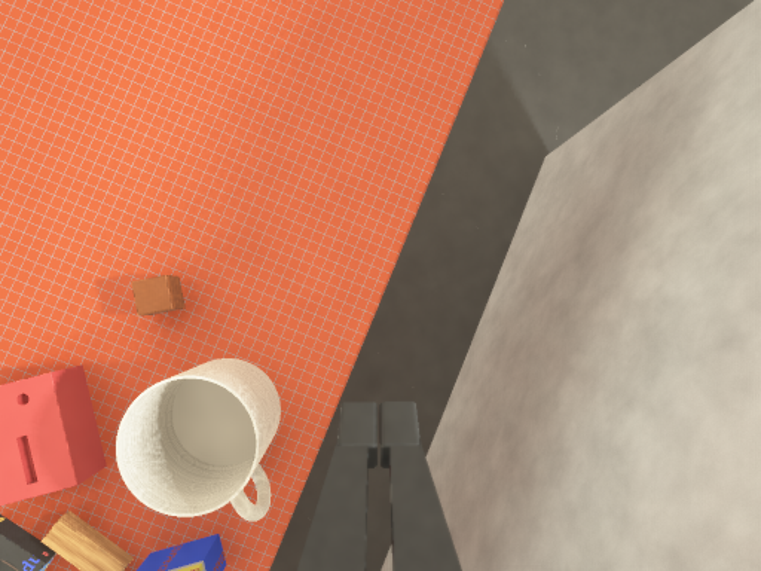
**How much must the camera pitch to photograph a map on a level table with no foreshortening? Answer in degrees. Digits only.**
4

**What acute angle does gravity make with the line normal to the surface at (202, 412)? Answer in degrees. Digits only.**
0

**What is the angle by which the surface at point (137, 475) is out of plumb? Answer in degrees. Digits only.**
0

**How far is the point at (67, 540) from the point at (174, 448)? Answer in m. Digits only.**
0.105

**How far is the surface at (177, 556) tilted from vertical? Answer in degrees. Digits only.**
0

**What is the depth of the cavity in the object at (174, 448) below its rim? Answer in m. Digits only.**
0.080

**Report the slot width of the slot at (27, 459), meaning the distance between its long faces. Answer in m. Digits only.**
0.008

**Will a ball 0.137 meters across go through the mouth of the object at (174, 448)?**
no

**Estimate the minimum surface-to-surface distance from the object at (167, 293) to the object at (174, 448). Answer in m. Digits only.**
0.047

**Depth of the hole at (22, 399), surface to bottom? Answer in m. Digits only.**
0.007

